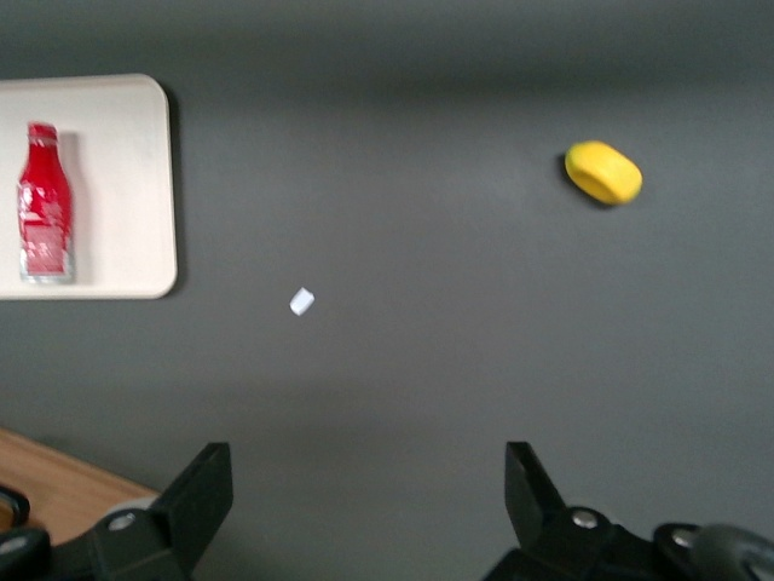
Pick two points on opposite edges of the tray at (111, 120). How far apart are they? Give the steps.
True size ≈ 27.6 cm
Edges: (88, 78), (88, 298)
Apparent size = 298 - 78 = 220 px
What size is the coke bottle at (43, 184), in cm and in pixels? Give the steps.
True size ≈ 19.1 cm
Edges: (41, 122), (48, 282)
Apparent size = √((48 - 41)² + (282 - 122)²) = 160 px
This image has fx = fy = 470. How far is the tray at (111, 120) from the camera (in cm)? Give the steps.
Distance from the camera = focal length × true size / apparent size = 470 × 27.6 / 220 = 59.0 cm
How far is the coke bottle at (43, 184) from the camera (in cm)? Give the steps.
Distance from the camera = focal length × true size / apparent size = 470 × 19.1 / 160 = 56.1 cm
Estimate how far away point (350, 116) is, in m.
0.554
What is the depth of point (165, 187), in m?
0.576
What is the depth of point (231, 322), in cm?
58.0
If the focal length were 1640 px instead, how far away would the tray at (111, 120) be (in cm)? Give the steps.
Distance from the camera = focal length × true size / apparent size = 1640 × 27.6 / 220 = 205.7 cm
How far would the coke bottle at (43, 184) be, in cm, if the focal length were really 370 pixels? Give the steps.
Distance from the camera = focal length × true size / apparent size = 370 × 19.1 / 160 = 44.2 cm
